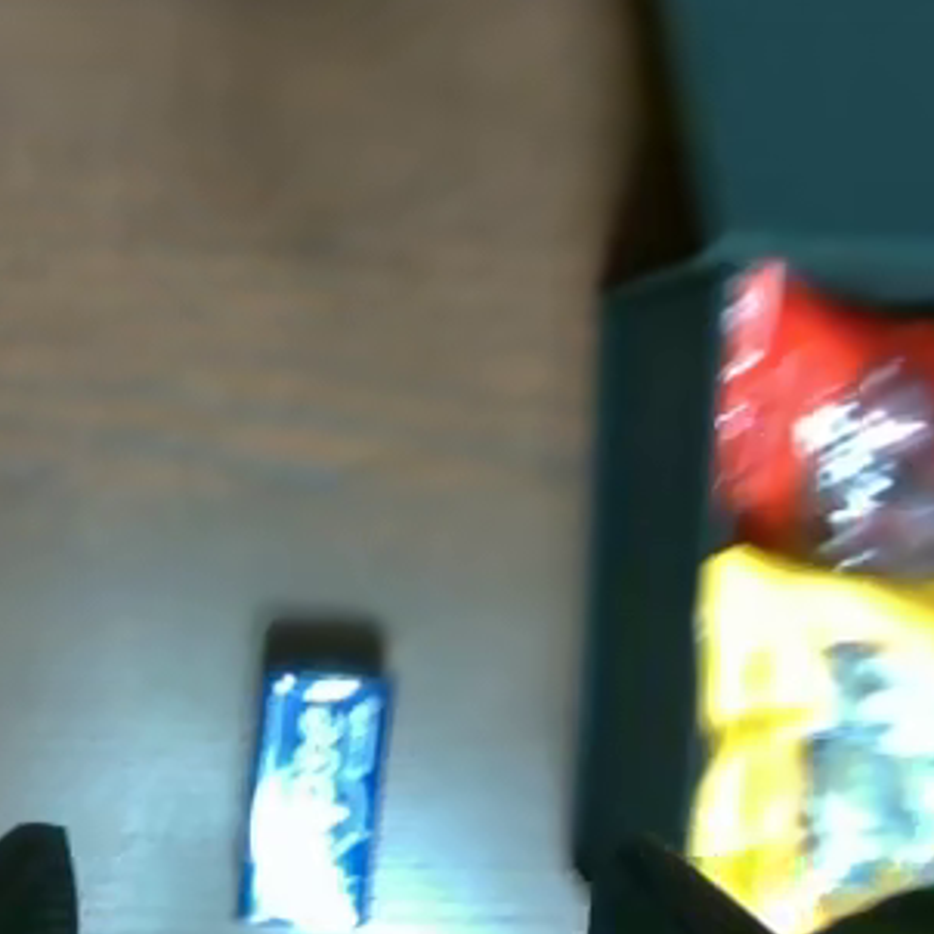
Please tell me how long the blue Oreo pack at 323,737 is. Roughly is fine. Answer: 8 centimetres
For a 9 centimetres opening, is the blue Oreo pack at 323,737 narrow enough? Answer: Yep
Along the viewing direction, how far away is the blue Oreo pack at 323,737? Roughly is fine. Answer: 29 centimetres
